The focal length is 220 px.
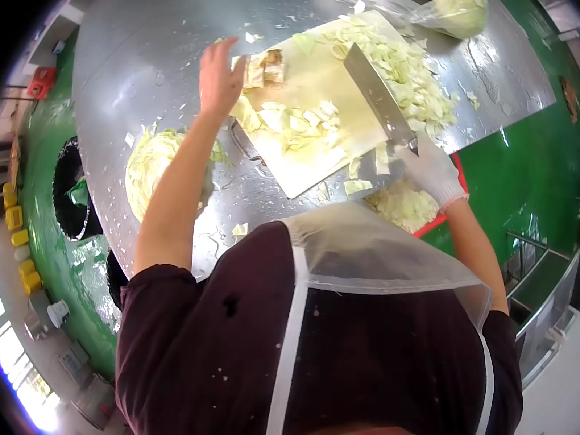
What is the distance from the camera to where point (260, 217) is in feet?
1.51

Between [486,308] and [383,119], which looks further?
[383,119]

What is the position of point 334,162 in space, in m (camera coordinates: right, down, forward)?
(0.084, -0.108, 0.416)

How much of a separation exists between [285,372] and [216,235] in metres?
0.39

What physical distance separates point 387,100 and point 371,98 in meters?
0.05

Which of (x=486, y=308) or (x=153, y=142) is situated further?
(x=153, y=142)

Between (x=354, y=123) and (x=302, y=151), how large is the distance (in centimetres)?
12.0

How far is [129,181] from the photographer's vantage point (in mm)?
418

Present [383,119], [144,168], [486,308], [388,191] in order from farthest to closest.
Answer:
[388,191] > [144,168] > [383,119] > [486,308]

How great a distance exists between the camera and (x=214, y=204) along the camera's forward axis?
46.5 centimetres

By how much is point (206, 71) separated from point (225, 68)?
0.107 feet

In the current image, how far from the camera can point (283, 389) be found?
0.11 m

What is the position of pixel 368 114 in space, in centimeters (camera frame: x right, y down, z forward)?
(15.1, -20.9, 39.2)

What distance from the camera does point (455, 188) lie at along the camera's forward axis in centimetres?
26.3

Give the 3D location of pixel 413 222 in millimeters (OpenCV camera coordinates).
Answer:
(584, 19, 939)

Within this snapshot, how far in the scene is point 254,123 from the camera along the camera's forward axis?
0.41 metres

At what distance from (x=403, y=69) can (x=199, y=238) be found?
0.59 metres

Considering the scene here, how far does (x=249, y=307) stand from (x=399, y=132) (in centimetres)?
37.6

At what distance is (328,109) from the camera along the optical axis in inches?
15.15

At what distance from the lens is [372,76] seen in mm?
316

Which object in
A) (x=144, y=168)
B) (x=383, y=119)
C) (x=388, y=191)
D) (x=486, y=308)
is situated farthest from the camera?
(x=388, y=191)

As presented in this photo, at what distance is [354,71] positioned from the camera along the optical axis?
14.15 inches
